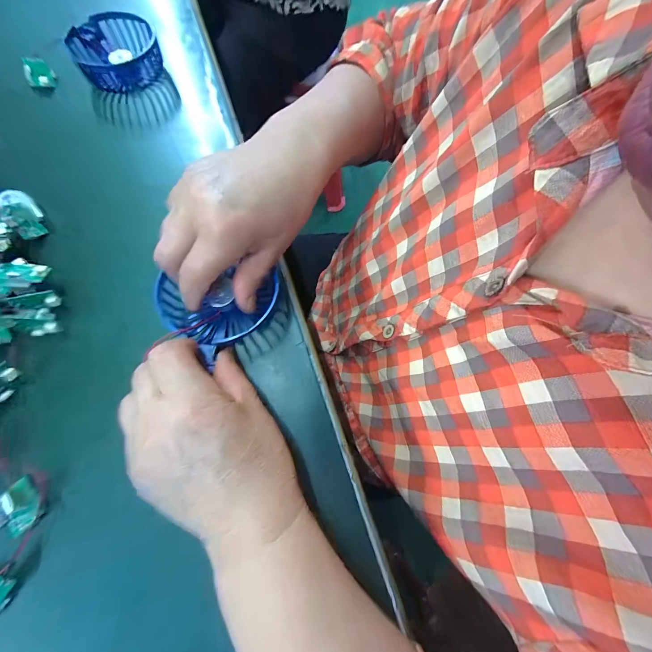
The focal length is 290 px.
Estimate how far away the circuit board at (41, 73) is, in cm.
31.1
